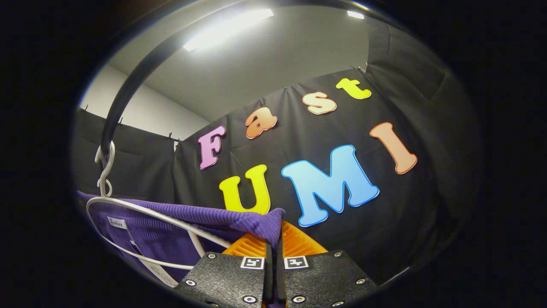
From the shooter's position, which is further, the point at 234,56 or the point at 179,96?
the point at 179,96

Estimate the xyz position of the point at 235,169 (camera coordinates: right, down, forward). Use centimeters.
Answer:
(-22.3, 7.7, 75.6)

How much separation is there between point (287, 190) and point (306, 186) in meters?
0.085

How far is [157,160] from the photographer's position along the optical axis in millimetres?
939

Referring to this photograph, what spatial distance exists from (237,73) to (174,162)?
1.678 metres

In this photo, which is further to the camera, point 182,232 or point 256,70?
point 256,70

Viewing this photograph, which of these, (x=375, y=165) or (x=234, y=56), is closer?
(x=375, y=165)

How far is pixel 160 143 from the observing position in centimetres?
103.1

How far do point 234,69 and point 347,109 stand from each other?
1850mm

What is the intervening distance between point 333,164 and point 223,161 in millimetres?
636

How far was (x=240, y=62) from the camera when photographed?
1.495 metres

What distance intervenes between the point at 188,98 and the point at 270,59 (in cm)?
162.1

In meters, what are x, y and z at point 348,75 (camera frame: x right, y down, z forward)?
(0.516, -0.647, 0.701)

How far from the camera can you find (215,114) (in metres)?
2.483

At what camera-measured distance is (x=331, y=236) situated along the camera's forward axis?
0.395 metres

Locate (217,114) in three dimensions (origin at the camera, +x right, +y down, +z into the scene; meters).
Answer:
(-1.143, -0.985, 2.477)

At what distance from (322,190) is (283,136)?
37.7 cm

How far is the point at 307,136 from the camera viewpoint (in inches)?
25.62

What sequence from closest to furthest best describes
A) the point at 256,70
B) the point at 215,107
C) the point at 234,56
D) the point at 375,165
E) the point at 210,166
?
the point at 375,165, the point at 210,166, the point at 234,56, the point at 256,70, the point at 215,107

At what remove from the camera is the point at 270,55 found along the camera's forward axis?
144.8 centimetres

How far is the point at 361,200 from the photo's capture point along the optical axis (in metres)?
0.415

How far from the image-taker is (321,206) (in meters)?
0.467

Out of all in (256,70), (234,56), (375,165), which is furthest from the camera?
(256,70)
